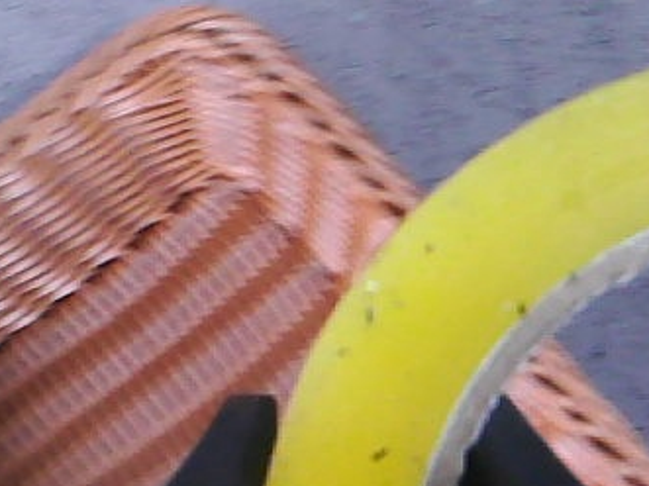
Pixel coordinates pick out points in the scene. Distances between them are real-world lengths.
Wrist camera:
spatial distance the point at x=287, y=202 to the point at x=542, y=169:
249 mm
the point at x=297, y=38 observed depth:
386 mm
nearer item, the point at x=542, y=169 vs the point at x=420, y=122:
The point at x=542, y=169
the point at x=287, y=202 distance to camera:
335 mm
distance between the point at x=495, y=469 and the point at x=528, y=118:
286 mm
